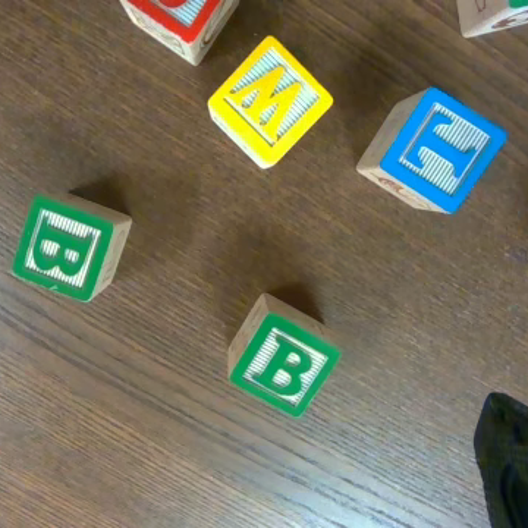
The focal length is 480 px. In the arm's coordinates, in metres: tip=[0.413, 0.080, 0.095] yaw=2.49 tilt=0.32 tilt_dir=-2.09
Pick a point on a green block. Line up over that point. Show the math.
Green block: at (286, 361)
Where the gripper would land: (222, 312)
Error right in the image ≈ 0.023 m
Error up in the image ≈ -0.010 m
Image right, in the arm's axes = (cos(yaw), sin(yaw)) = (cos(2.49), sin(2.49)) = (-0.795, 0.606)
Image up, in the arm's axes = (-sin(yaw), cos(yaw)) = (-0.606, -0.795)
Move = error right × image right + error up × image up = 0.023 × (-0.795, 0.606) + (-0.010) × (-0.606, -0.795) = (-0.012, 0.022) m
Target = tip + move = (0.413, 0.080) + (-0.012, 0.022) = (0.401, 0.102) m
Distance to move = √((-0.012)² + 0.022²) = 0.025 m
Lined up to begin with (within 0.02 m)? 0.025 ≥ 0.02, so no
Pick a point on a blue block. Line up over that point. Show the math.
Blue block: at (445, 147)
Where the gripper would land: (222, 312)
Error right in the image ≈ 0.071 m
Error up in the image ≈ 0.064 m
Image right, in the arm's axes = (cos(yaw), sin(yaw)) = (cos(2.49), sin(2.49)) = (-0.795, 0.606)
Image up, in the arm's axes = (-sin(yaw), cos(yaw)) = (-0.606, -0.795)
Move = error right × image right + error up × image up = 0.071 × (-0.795, 0.606) + 0.064 × (-0.606, -0.795) = (-0.095, -0.008) m
Target = tip + move = (0.413, 0.080) + (-0.095, -0.008) = (0.318, 0.072) m
Distance to move = √((-0.095)² + (-0.008)²) = 0.095 m
Lined up to begin with (within 0.02 m)? 0.095 ≥ 0.02, so no
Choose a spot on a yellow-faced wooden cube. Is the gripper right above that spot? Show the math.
Yellow-faced wooden cube: at (269, 101)
Where the gripper would land: (222, 312)
Error right in the image ≈ 0.014 m
Error up in the image ≈ 0.077 m
Image right, in the arm's axes = (cos(yaw), sin(yaw)) = (cos(2.49), sin(2.49)) = (-0.795, 0.606)
Image up, in the arm's axes = (-sin(yaw), cos(yaw)) = (-0.606, -0.795)
Move = error right × image right + error up × image up = 0.014 × (-0.795, 0.606) + 0.077 × (-0.606, -0.795) = (-0.058, -0.053) m
Target = tip + move = (0.413, 0.080) + (-0.058, -0.053) = (0.355, 0.027) m
Distance to move = √((-0.058)² + (-0.053)²) = 0.079 m
Lined up (within 0.02 m)? 0.079 ≥ 0.02, so no
